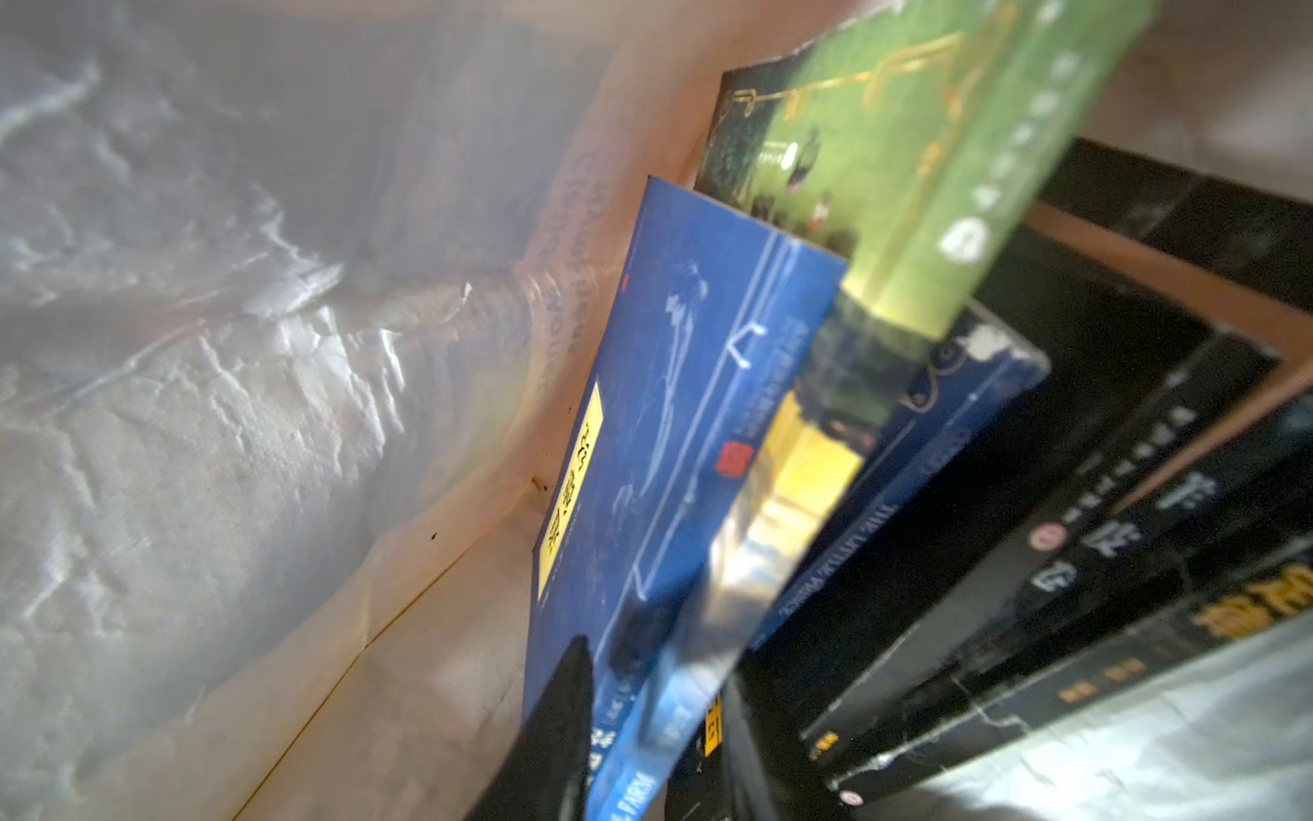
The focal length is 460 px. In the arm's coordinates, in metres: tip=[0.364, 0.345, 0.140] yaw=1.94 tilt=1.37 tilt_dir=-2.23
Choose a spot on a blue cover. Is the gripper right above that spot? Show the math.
Blue cover: at (727, 289)
Going straight down, the gripper lands at: (651, 664)
Gap right in the image: about 0.044 m
Gap up in the image: about 0.058 m
Image right, in the arm's axes = (cos(yaw), sin(yaw)) = (cos(1.94), sin(1.94)) = (-0.361, 0.933)
Image up, in the arm's axes = (-sin(yaw), cos(yaw)) = (-0.933, -0.361)
Move = gap right * image right + gap up * image up = 0.044 * (-0.361, 0.933) + 0.058 * (-0.933, -0.361) = (-0.070, 0.020) m
Target = tip + move = (0.364, 0.345) + (-0.070, 0.020) = (0.294, 0.365) m
Length of the move = sqrt((-0.070)^2 + 0.020^2) = 0.073 m
Lined up (within 0.02 m)? 0.073 >= 0.02, so no
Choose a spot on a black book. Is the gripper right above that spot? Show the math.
Black book: at (1146, 374)
Going straight down, the gripper lands at: (651, 664)
Gap right in the image: about 0.067 m
Gap up in the image: about 0.044 m
Image right, in the arm's axes = (cos(yaw), sin(yaw)) = (cos(1.94), sin(1.94)) = (-0.361, 0.933)
Image up, in the arm's axes = (-sin(yaw), cos(yaw)) = (-0.933, -0.361)
Move = gap right * image right + gap up * image up = 0.067 * (-0.361, 0.933) + 0.044 * (-0.933, -0.361) = (-0.065, 0.047) m
Target = tip + move = (0.364, 0.345) + (-0.065, 0.047) = (0.299, 0.392) m
Length of the move = sqrt((-0.065)^2 + 0.047^2) = 0.080 m
Lined up (within 0.02 m)? 0.080 >= 0.02, so no
